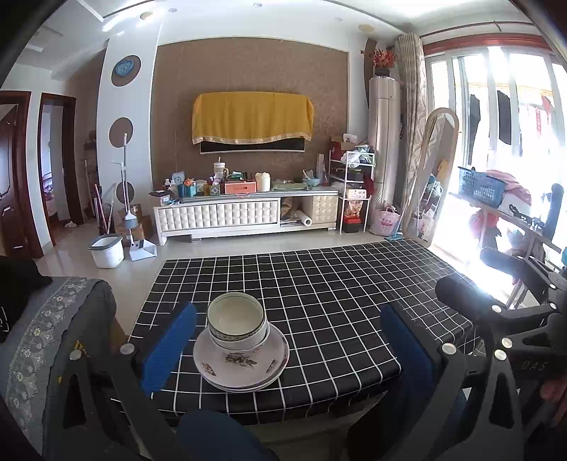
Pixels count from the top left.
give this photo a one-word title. home
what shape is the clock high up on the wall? the clock is round.
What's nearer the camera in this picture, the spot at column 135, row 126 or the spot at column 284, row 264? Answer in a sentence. The spot at column 284, row 264 is in front.
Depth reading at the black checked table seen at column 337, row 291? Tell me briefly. About 0.62 metres from the camera.
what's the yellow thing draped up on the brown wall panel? a yellow cloth cover
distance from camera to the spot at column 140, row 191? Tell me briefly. Estimated at 1.82 metres.
